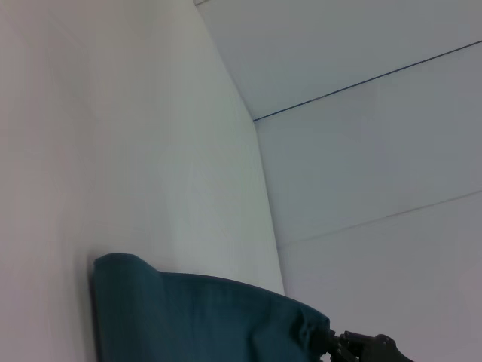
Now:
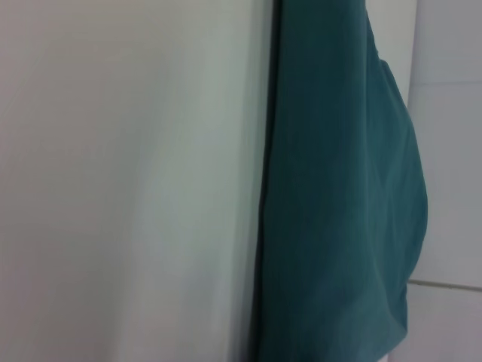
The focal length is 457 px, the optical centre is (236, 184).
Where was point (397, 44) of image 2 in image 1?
[248, 234]
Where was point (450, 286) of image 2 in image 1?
out of view
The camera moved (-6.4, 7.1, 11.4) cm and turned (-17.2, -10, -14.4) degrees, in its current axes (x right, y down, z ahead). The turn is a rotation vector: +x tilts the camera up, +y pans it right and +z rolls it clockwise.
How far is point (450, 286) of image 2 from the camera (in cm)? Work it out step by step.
Same point in image 1: out of view, so can't triangulate
Depth ≈ 72.4 cm
